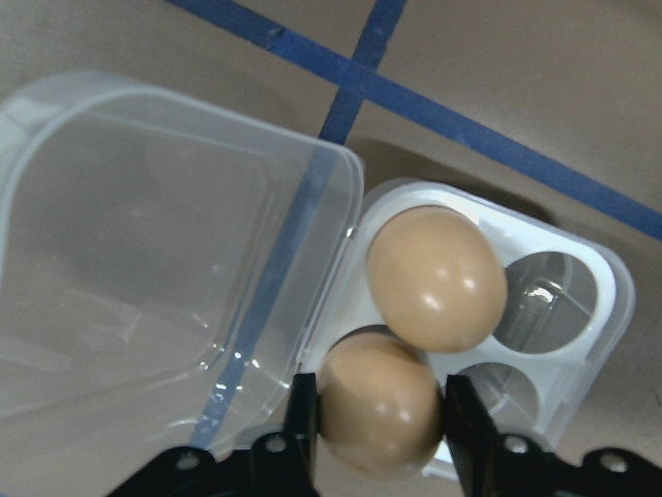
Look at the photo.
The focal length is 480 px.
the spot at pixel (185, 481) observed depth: 99 mm
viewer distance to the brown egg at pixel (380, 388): 139 mm
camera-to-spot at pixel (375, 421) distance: 135 mm
